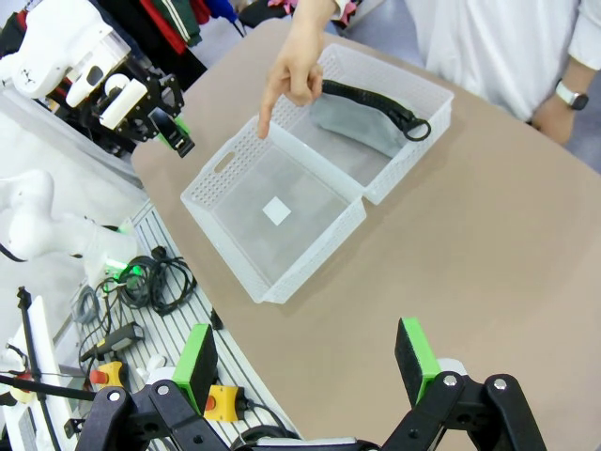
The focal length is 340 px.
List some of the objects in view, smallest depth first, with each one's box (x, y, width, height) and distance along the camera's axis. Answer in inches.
1. smartwatch: [555, 80, 34, 31], 15.7 in
2. gray zipper pouch: [310, 80, 121, 78], 20.3 in
3. white plastic basket: [272, 44, 182, 160], 21.5 in
4. white square sticker: [263, 196, 28, 30], 23.6 in
5. white plastic basket: [181, 117, 185, 186], 23.8 in

